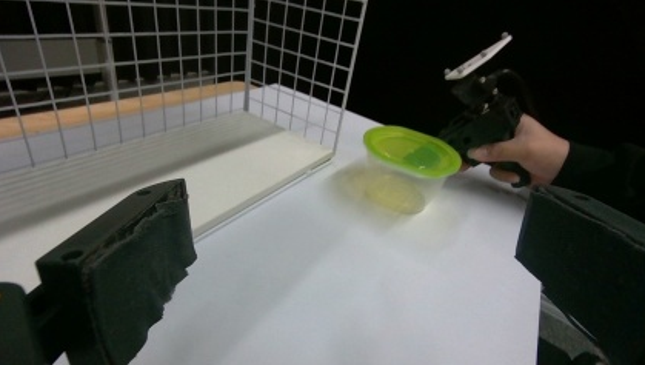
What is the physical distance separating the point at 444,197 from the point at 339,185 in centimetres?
12.8

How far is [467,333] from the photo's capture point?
23.9cm

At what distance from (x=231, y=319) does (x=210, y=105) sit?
0.368 m

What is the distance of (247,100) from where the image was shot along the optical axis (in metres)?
0.484

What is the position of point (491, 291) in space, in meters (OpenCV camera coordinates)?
(0.142, 0.092, 0.279)

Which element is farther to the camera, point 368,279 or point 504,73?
point 504,73

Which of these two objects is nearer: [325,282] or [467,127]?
[325,282]

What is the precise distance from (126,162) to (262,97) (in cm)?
29.1

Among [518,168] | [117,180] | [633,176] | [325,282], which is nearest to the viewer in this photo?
[325,282]

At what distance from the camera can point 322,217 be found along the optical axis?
32.3cm

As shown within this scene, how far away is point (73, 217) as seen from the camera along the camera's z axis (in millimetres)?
242

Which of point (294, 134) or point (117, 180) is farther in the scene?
point (294, 134)

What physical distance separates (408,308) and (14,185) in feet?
1.046

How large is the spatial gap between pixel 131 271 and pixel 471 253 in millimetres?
316

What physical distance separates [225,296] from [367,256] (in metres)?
0.122

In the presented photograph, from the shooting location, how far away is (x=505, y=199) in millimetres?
422

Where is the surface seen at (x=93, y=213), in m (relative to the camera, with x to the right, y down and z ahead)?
(-0.173, 0.023, 0.249)

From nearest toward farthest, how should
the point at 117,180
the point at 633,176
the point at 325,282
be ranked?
the point at 325,282
the point at 117,180
the point at 633,176

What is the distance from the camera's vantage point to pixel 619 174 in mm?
332

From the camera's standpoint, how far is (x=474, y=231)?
34.9cm

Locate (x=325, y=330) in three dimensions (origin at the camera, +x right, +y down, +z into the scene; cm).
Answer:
(0.2, 9.8, 22.0)

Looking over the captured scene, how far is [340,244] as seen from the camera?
11.65 inches

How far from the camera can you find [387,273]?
275mm
